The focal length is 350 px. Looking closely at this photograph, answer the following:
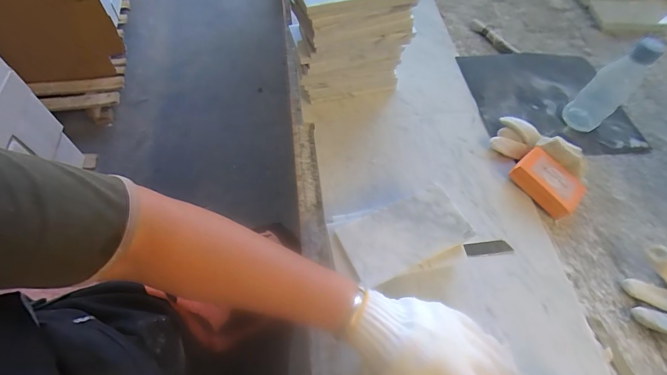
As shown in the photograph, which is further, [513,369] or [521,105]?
[521,105]

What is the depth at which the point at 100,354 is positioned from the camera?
1.091 ft

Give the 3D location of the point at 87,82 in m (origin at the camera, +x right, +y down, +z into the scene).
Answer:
(-0.864, -0.368, 1.210)

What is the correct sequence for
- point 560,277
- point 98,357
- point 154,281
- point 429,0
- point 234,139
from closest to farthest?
1. point 154,281
2. point 98,357
3. point 560,277
4. point 429,0
5. point 234,139

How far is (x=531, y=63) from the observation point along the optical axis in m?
0.65

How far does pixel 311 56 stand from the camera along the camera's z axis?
468mm

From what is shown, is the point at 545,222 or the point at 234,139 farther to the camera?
the point at 234,139

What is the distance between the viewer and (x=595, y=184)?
53.3 centimetres

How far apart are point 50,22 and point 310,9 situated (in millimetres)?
1142

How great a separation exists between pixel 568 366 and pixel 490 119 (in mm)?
360

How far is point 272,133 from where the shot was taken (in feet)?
4.48

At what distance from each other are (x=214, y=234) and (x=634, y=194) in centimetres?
61.3

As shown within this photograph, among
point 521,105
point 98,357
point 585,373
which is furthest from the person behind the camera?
point 521,105

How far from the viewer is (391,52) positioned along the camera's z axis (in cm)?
52.3

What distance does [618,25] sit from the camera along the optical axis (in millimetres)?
725

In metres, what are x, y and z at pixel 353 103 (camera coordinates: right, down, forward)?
(0.032, -0.139, 0.572)

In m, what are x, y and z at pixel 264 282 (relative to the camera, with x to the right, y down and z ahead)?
(-0.060, 0.082, 0.302)

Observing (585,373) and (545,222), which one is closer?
(585,373)

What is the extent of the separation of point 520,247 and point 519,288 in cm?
5.4

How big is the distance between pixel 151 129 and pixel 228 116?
293 millimetres

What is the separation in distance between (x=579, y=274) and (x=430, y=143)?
26.6 cm

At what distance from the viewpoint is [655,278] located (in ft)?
1.56

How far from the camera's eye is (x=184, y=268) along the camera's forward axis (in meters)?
0.28
